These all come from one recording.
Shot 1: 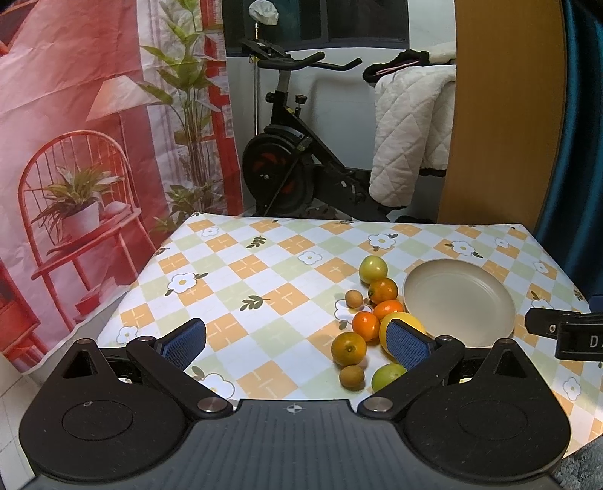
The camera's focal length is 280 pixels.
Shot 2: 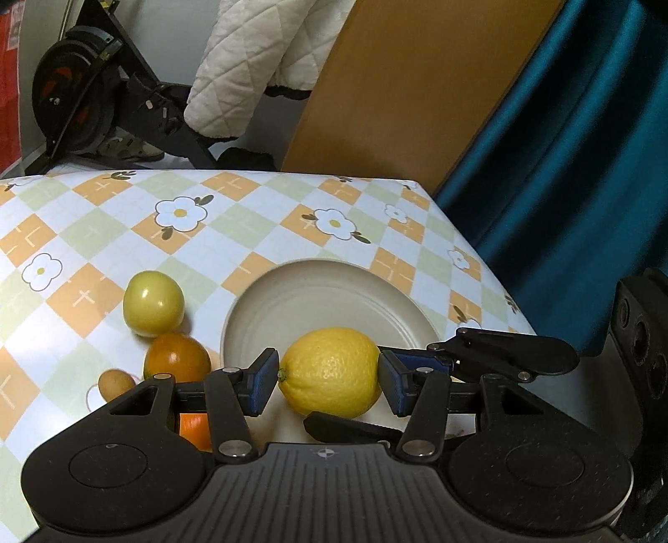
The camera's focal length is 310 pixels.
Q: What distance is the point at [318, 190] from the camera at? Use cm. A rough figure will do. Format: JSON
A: {"answer_cm": 41}
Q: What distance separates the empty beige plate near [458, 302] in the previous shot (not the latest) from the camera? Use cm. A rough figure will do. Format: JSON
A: {"answer_cm": 39}
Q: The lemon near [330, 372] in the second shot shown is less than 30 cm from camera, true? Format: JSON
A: {"answer": true}
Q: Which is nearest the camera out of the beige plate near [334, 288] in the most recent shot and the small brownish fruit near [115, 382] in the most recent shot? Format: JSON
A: {"answer": "small brownish fruit"}
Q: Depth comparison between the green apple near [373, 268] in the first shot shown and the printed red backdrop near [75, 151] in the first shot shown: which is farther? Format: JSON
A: {"answer": "printed red backdrop"}
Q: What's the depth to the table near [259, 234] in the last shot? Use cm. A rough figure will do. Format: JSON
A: {"answer_cm": 31}
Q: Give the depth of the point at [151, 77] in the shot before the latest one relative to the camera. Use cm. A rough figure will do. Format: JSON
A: {"answer_cm": 71}
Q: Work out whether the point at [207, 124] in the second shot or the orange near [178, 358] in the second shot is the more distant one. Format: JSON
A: {"answer": "point at [207, 124] in the second shot"}
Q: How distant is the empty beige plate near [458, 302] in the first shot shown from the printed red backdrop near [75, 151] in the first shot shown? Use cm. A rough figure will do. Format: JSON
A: {"answer_cm": 100}
